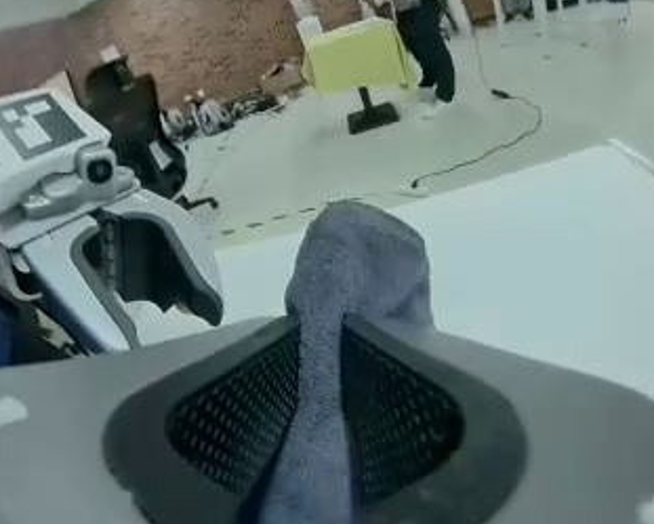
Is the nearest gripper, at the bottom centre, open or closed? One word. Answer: Closed
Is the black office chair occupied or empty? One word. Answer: Empty
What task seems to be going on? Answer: A robot seems to be handling a grey-blue cloth over a white table.
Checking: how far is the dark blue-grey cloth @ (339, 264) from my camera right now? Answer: Approximately 11.9 centimetres
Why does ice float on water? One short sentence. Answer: Ice floats because it is less dense than liquid water.
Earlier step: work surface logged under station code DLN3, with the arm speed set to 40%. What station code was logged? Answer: The station code logged was DLN3.
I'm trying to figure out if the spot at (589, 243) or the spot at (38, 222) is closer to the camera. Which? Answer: The spot at (38, 222)
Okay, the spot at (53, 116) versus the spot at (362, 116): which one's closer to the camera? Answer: The spot at (53, 116)
